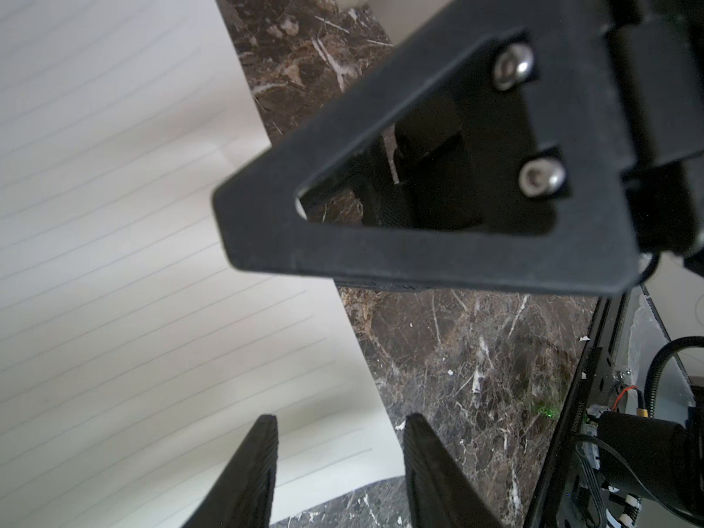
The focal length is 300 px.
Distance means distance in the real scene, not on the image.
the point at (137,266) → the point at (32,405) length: 2 in.
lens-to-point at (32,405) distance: 4 in.
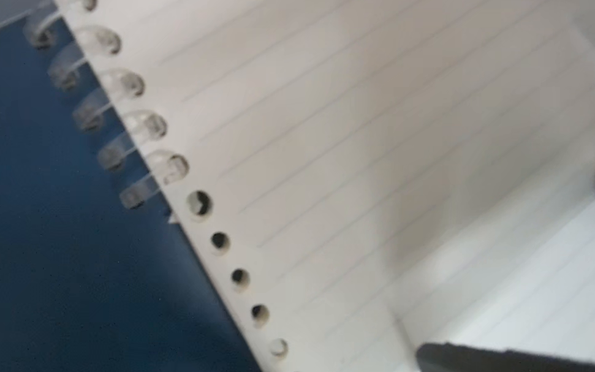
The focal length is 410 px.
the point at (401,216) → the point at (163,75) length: 3 in.
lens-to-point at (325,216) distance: 4 in.
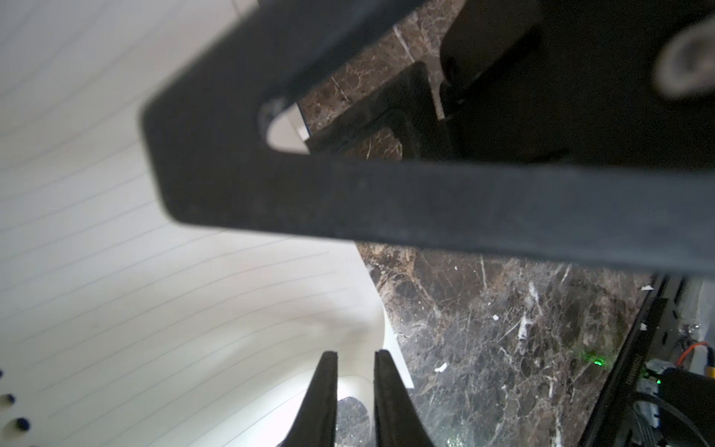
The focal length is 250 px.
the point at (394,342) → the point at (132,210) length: 6 in.
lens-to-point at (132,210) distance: 4 in.
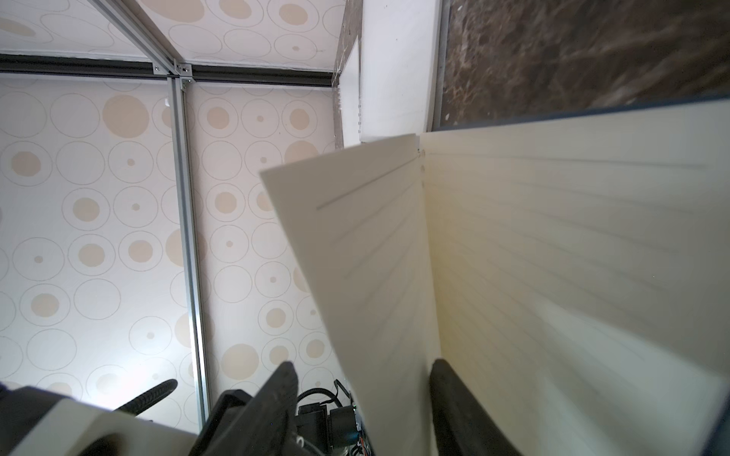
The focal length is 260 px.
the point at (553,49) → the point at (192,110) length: 33 in.
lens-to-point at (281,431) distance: 3 in.
